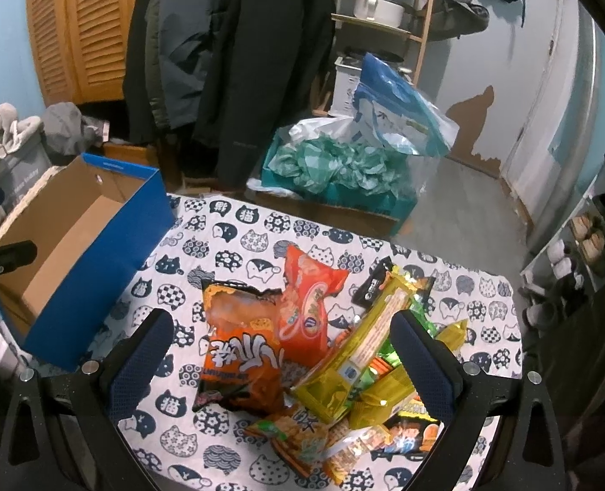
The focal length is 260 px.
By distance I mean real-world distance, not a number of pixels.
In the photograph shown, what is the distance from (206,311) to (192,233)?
15.2 cm

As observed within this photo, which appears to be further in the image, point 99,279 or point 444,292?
point 444,292

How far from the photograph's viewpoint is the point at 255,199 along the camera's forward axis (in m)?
0.582

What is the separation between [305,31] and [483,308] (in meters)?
0.649

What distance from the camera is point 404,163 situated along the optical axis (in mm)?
464

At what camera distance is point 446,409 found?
61mm

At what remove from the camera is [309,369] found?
11.26 inches

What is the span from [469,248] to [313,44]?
39.21 inches

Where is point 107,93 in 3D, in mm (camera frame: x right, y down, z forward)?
(-666, -530, 602)

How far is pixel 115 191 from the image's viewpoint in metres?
0.387

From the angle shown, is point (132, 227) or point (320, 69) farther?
point (320, 69)

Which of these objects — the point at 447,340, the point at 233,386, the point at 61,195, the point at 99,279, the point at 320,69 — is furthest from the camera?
the point at 320,69

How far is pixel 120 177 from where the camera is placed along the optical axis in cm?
34.7

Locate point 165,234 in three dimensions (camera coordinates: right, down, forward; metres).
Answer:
(-0.221, -0.018, 0.384)

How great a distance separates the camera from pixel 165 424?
8.32 inches

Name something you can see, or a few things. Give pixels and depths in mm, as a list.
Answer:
- red-orange bag (307, 296): 305 mm
- tabletop (226, 236): 393 mm

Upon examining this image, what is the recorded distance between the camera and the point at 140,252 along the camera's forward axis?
0.332 meters

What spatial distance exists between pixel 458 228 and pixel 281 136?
92.1 cm
